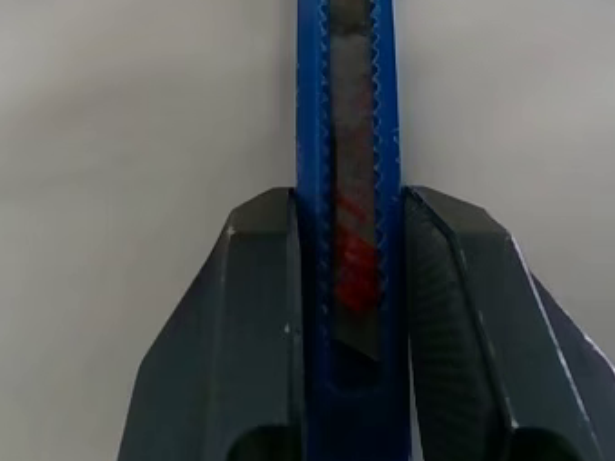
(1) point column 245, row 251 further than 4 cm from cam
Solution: yes
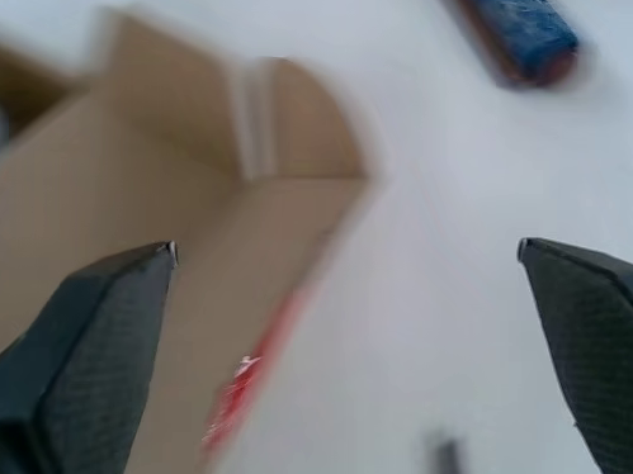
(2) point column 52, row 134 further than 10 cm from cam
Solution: yes
